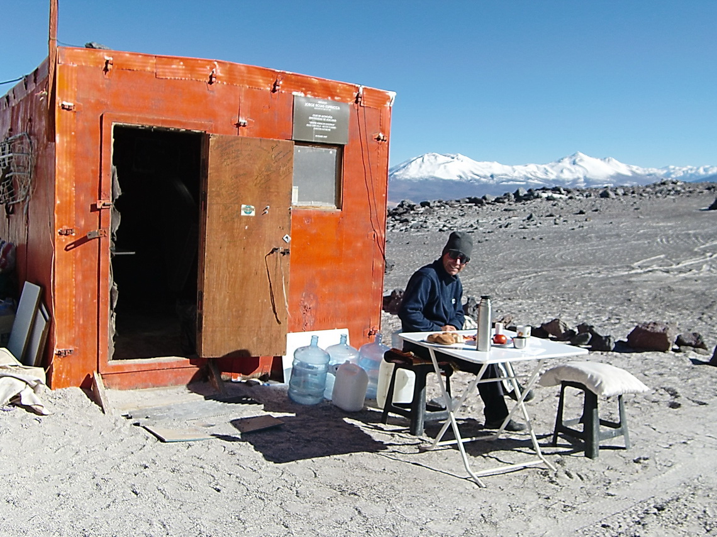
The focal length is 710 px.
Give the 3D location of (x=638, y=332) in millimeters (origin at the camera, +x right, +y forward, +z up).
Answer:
(3576, 9023, -821)

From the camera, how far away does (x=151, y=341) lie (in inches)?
321

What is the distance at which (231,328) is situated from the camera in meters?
6.69

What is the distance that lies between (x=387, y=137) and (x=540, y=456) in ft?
13.2

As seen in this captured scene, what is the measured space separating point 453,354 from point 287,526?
155 centimetres

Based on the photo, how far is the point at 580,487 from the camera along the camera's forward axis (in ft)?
15.5

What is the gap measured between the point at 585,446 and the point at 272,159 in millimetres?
3743

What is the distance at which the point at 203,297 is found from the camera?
6.54 metres

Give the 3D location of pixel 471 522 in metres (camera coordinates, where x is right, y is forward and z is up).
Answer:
(0.66, 4.13, -1.49)

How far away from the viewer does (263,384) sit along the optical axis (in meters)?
7.03

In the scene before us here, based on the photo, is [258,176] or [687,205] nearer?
[258,176]

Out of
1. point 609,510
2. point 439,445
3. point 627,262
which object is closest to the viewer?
point 609,510

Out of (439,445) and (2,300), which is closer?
(439,445)

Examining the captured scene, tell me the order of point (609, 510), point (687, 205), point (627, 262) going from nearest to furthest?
1. point (609, 510)
2. point (627, 262)
3. point (687, 205)

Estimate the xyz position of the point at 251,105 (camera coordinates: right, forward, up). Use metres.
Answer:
(-1.04, 6.89, 1.59)

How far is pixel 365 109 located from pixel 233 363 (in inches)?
119

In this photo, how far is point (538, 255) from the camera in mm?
18812

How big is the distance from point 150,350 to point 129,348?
0.27 meters

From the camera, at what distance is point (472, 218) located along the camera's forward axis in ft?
88.2

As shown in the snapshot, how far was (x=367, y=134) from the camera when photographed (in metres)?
7.63

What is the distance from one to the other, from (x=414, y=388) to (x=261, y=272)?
1903mm

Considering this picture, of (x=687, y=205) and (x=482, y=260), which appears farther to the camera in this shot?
(x=687, y=205)

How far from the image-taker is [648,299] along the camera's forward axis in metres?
13.1
